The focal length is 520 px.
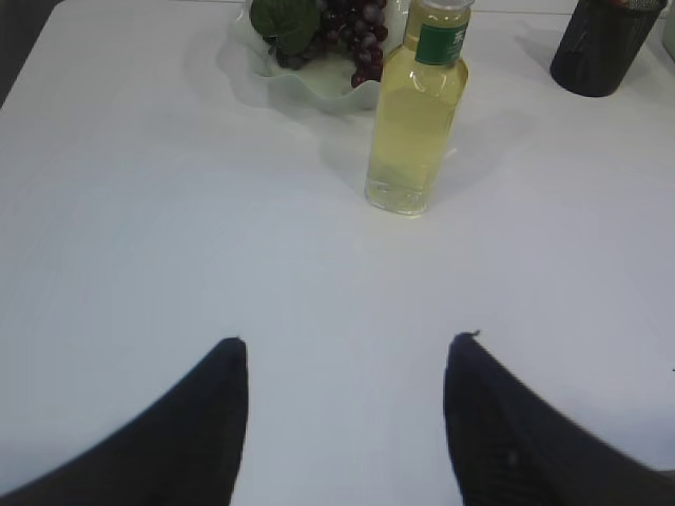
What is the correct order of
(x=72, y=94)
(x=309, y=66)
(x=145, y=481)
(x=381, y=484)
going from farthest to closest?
(x=309, y=66) > (x=72, y=94) > (x=381, y=484) > (x=145, y=481)

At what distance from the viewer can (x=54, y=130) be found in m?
0.488

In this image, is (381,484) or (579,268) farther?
(579,268)

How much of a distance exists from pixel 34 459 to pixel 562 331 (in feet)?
1.207

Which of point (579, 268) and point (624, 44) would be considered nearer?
point (579, 268)

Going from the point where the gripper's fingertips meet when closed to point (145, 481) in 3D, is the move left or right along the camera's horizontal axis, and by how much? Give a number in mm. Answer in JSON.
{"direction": "left", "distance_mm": 27}

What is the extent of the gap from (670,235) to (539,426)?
470 mm

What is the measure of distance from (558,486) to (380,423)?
0.291 metres

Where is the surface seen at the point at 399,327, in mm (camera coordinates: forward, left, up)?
(387, -46, -68)

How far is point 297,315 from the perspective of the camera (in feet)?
1.266

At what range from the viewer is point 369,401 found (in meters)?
0.350

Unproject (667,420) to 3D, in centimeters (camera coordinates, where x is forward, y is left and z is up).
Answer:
(36.1, -22.8, -12.7)

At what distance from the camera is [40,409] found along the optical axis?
33.0 centimetres

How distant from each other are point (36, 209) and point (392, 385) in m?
0.319

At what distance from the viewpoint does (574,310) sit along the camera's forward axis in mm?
412

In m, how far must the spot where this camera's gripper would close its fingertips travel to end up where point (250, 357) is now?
0.256

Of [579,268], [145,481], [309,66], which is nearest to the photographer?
[145,481]

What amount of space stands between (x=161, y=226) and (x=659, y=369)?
1.307 feet

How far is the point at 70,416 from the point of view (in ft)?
1.078

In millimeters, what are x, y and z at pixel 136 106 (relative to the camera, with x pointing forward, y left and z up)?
(516, 199, 128)

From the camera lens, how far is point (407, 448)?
13.12 inches

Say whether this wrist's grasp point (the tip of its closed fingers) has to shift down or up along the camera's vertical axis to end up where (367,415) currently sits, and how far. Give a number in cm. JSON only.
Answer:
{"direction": "down", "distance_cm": 8.7}

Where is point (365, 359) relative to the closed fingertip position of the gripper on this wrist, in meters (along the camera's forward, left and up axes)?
(0.248, -0.017, -0.056)

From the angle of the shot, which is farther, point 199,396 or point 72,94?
point 72,94

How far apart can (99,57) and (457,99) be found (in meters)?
0.401

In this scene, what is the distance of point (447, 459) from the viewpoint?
332 mm

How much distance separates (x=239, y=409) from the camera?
0.359 feet
